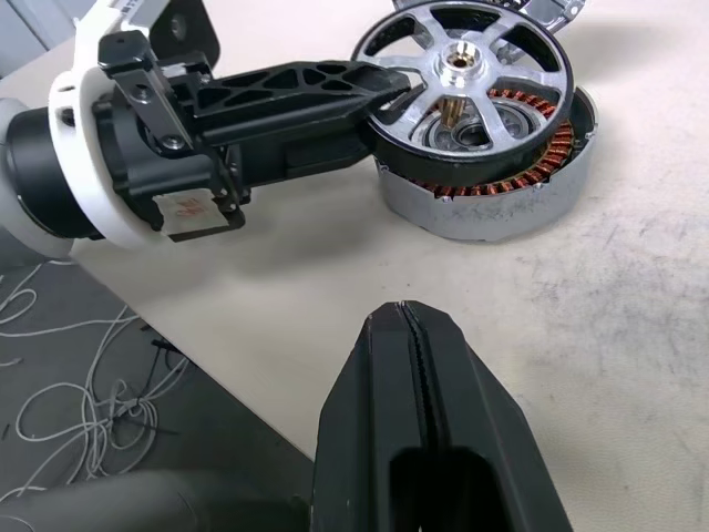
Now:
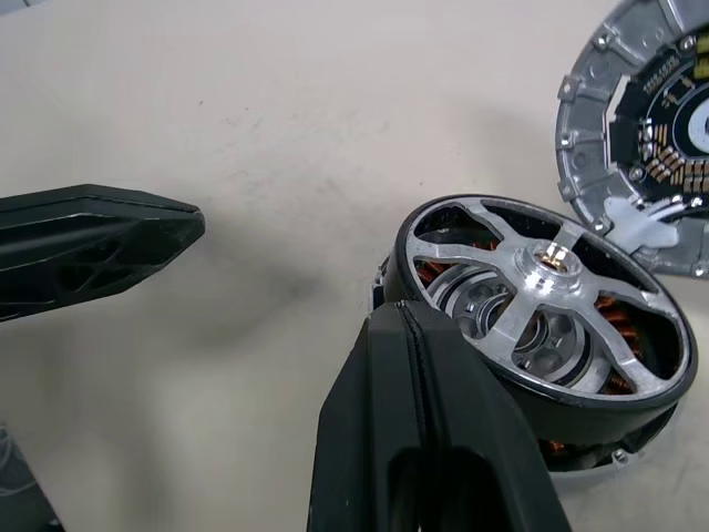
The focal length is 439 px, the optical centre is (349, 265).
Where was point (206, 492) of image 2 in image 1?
[265, 312]
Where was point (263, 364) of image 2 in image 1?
[293, 232]
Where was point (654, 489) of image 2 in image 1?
[589, 249]
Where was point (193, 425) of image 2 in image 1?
[249, 277]
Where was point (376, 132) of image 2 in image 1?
hidden
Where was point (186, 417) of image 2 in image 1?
[244, 273]
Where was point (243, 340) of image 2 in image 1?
[277, 221]
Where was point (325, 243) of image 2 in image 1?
hidden
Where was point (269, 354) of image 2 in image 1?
[297, 225]
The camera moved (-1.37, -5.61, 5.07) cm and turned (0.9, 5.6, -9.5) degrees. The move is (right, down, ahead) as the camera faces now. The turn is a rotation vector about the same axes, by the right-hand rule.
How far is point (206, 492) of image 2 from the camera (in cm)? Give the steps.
Match in image 1: (265, 312)
Lens distortion: small
Corrected for the turn = (265, 312) rotated by (-0.9, -5.6, 9.5) degrees = (212, 302)
Disparity in y = 302 - 492 = -190 px
Pixels from centre = 302 - 265 = 37 px
Depth = (focal length · move down - pixels from centre · move ahead) / disparity = (439 · (-5.61) - 37 · 5.07) / (-190) = (-2462.79 - 187.59) / (-190) = -2650.38 / (-190) = 13.9 cm
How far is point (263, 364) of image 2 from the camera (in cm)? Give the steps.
Match in image 1: (293, 232)
Lens distortion: small
Corrected for the turn = (293, 232) rotated by (-0.9, -5.6, 9.5) degrees = (255, 226)
Disparity in y = 226 - 364 = -138 px
Pixels from centre = 226 - 265 = -39 px
Depth = (focal length · move down - pixels from centre · move ahead) / disparity = (439 · (-5.61) - (-39) · 5.07) / (-138) = (-2462.79 - (-197.73)) / (-138) = -2265.06 / (-138) = 16.4 cm
